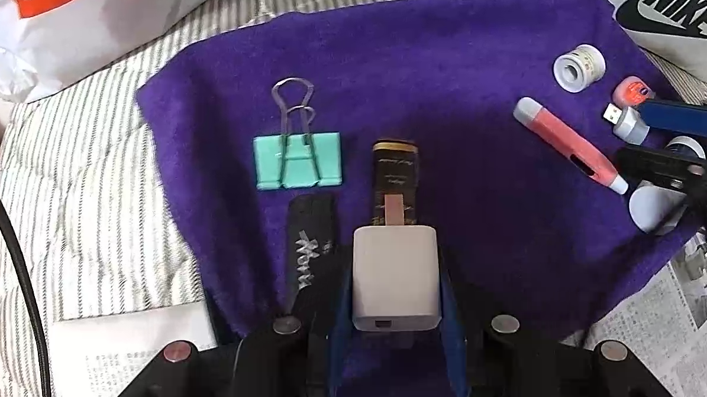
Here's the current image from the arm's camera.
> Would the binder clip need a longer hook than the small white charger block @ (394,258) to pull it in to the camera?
Yes
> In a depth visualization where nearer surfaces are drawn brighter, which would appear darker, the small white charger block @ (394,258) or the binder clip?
The binder clip
